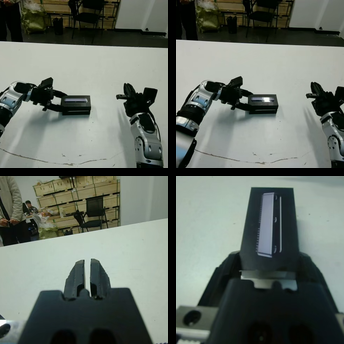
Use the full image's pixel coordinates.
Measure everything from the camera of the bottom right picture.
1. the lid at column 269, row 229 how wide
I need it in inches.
2.1 in
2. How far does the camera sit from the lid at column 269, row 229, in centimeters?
10.9 cm
